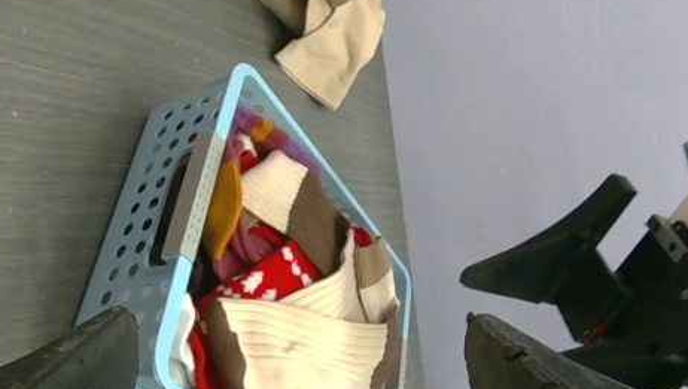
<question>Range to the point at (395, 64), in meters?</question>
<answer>0.902 m.</answer>
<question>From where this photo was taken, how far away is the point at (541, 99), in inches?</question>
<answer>32.4 in.</answer>
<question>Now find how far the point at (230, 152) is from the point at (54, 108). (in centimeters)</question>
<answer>10.4 cm.</answer>
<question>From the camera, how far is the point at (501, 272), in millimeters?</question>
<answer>432 mm.</answer>
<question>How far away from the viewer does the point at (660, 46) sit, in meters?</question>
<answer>0.774 m.</answer>
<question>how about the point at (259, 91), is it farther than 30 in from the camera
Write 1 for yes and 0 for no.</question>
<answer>0</answer>
